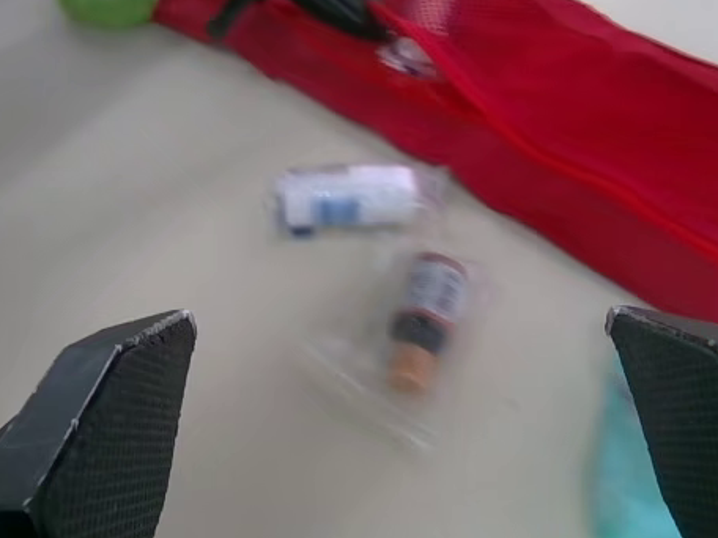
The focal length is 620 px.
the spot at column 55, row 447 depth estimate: 58 millimeters
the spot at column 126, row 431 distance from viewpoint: 71 millimeters
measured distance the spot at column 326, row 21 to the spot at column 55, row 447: 340 millimeters
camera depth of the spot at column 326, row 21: 358 millimeters
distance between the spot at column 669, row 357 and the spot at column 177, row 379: 71 millimeters
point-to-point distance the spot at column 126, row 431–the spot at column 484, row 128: 296 millimeters
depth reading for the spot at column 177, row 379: 93 millimeters
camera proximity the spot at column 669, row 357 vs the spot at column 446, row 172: The spot at column 669, row 357
